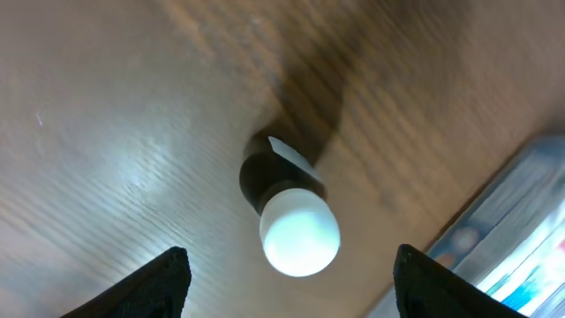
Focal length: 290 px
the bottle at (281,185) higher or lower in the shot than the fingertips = higher
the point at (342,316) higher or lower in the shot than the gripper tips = lower
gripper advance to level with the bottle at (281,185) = 1.6 in
